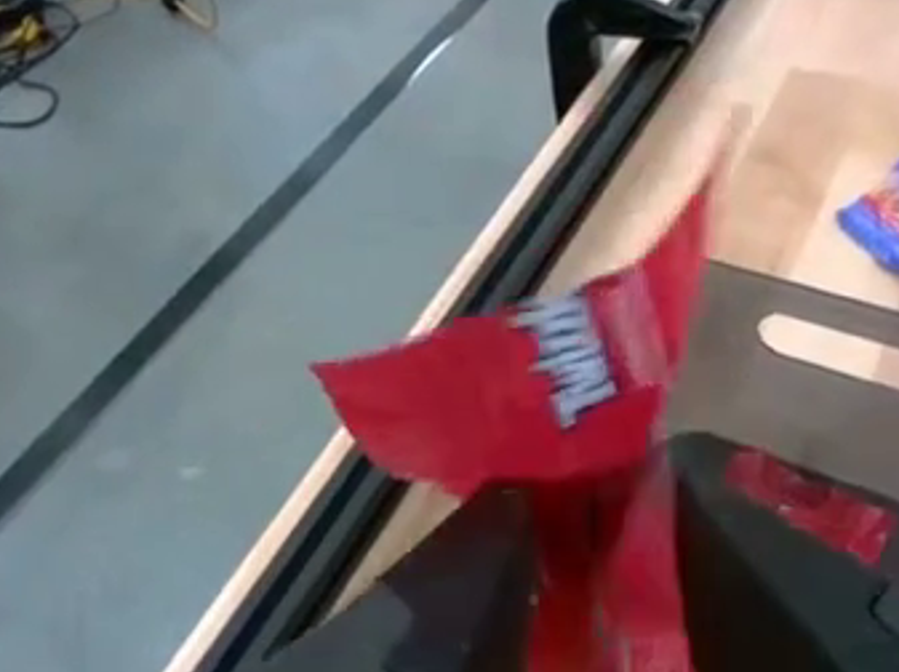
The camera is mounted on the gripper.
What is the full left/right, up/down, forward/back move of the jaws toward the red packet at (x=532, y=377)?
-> left 0.9 centimetres / up 2.0 centimetres / back 0.6 centimetres
